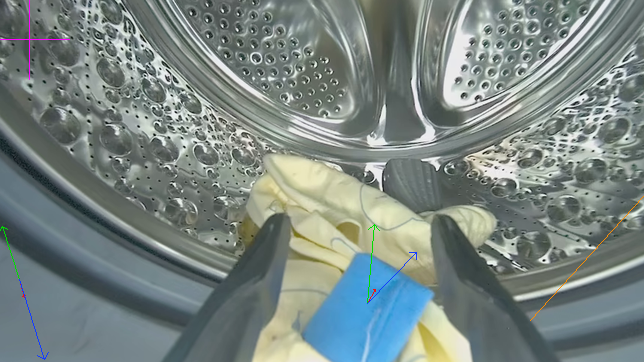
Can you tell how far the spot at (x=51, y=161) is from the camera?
Approximately 7.0 inches
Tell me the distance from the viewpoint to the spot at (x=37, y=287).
Approximately 6.2 inches
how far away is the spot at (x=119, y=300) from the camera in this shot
Approximately 7.0 inches
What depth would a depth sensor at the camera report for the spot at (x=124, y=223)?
Approximately 7.9 inches
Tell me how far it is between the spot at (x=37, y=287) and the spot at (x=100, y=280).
Approximately 1.0 inches
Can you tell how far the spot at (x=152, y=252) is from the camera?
Approximately 7.9 inches
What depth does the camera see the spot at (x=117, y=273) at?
Approximately 7.3 inches
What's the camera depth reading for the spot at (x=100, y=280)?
Approximately 7.0 inches
